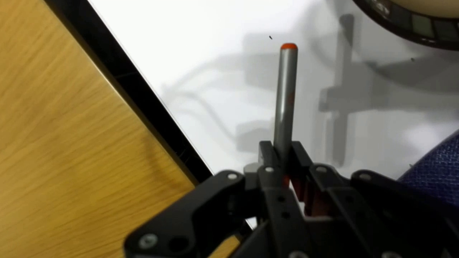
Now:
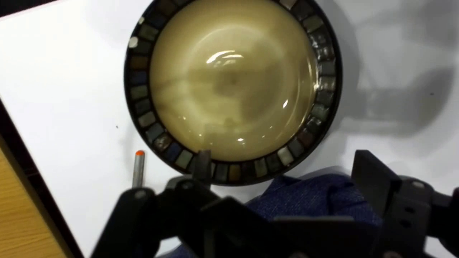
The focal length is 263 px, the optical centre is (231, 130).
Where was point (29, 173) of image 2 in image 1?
[171, 140]
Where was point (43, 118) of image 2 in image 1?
[176, 59]
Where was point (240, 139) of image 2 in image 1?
out of view
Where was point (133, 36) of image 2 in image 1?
out of view
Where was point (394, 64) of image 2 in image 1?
out of view
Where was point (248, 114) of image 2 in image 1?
out of view
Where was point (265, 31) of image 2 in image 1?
out of view
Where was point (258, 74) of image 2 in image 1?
out of view
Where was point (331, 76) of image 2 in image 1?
out of view
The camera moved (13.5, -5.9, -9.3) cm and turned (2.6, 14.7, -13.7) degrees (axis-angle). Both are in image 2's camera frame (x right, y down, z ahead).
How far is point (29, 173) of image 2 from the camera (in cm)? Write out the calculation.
Match in image 1: (171, 140)
Lens distortion: small
Corrected for the turn = (171, 140) rotated by (-2.6, -14.7, 13.7) degrees = (92, 129)
Parallax in x = 92 - 29 = 63 px
Pixels from centre = 92 - 231 = -139 px
Depth = (focal length * move right - pixels from centre * move ahead) / parallax = (263 * 13.5 - (-139) * (-9.3)) / 63 = (3550.5 - 1292.7) / 63 = 2257.8 / 63 = 35.8 cm
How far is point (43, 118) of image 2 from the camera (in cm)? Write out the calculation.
Match in image 1: (176, 59)
Lens distortion: small
Corrected for the turn = (176, 59) rotated by (-2.6, -14.7, 13.7) degrees = (121, 46)
Parallax in x = 121 - 43 = 78 px
Pixels from centre = 121 - 231 = -110 px
Depth = (focal length * move right - pixels from centre * move ahead) / parallax = (263 * 13.5 - (-110) * (-9.3)) / 78 = (3550.5 - 1023) / 78 = 2527.5 / 78 = 32.4 cm
